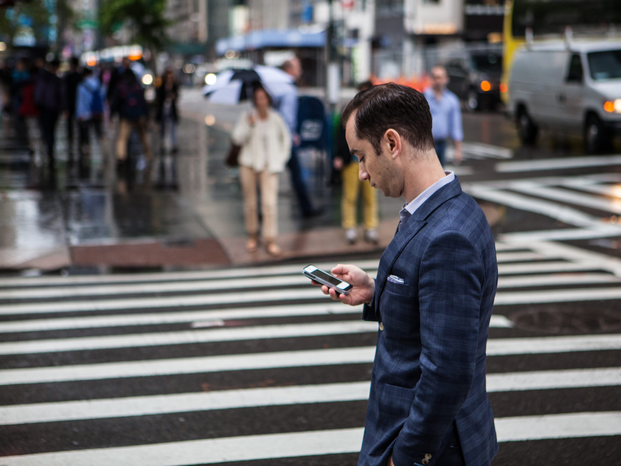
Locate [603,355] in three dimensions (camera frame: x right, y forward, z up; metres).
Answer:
(2.30, 6.13, -0.96)

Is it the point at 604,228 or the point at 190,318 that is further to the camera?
the point at 604,228

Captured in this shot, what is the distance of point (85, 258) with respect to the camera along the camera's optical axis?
9.96 metres

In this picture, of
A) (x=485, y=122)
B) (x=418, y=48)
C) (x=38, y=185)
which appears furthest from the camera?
(x=418, y=48)

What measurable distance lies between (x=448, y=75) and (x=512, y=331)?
100ft

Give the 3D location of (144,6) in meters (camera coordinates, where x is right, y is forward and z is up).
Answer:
(-8.54, 40.45, 11.67)

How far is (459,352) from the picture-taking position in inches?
82.9

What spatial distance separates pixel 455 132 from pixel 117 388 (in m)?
8.25

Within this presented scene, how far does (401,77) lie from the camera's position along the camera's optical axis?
42.8 metres

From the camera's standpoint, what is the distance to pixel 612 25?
964 inches

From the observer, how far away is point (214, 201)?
544 inches

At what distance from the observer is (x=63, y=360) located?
20.2ft

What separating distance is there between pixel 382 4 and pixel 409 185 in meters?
64.0

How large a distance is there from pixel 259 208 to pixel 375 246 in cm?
264

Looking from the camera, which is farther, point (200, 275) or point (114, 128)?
point (114, 128)

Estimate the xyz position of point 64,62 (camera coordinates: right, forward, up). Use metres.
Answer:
(-19.45, 62.17, 13.46)

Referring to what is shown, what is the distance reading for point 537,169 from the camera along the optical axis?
1750 centimetres

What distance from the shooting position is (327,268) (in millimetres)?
9568

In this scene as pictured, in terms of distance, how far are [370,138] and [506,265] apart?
761cm

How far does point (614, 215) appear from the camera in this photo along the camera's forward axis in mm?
12475

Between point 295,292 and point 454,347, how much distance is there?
20.8 feet

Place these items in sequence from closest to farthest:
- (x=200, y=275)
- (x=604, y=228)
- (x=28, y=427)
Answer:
(x=28, y=427), (x=200, y=275), (x=604, y=228)

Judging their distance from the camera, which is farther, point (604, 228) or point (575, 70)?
point (575, 70)
